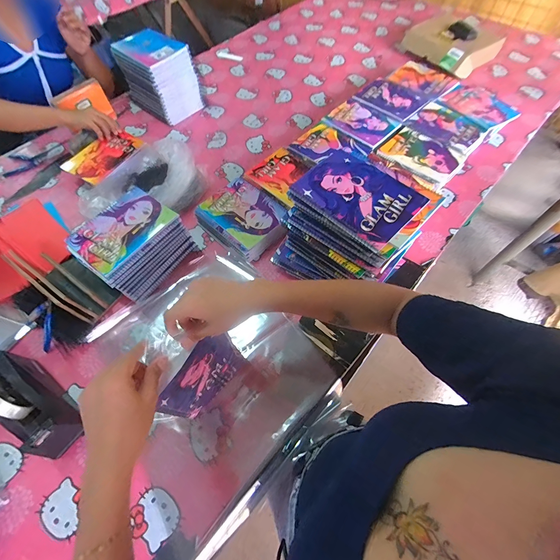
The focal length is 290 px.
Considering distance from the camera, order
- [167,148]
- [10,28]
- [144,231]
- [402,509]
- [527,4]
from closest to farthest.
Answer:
[402,509]
[144,231]
[167,148]
[10,28]
[527,4]

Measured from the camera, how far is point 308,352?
0.608 m

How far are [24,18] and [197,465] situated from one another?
4.522ft

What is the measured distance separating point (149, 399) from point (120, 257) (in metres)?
0.365

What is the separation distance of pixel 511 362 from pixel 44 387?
72.6 centimetres

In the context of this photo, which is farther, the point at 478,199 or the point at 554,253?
the point at 554,253

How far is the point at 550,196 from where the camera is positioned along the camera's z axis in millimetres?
1811

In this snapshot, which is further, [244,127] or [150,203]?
[244,127]

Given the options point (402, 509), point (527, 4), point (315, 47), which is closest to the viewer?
point (402, 509)

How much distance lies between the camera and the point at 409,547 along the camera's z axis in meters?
0.196

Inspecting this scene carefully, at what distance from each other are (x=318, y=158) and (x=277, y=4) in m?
1.969

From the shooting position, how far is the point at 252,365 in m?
0.603

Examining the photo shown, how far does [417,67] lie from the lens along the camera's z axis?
110.2 centimetres

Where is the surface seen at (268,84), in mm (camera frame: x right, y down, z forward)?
(-47, -772, 1136)

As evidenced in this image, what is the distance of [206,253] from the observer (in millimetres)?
739

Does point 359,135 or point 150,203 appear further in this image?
point 359,135

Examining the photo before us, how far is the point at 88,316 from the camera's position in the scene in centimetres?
62.7

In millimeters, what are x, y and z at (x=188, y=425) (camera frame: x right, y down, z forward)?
(-172, 274, 545)

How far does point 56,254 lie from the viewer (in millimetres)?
733

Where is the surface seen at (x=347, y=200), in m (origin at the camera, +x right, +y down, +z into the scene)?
(0.118, -0.139, 0.504)

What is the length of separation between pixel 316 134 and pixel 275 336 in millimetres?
632

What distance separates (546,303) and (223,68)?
6.815 feet

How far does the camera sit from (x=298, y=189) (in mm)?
521
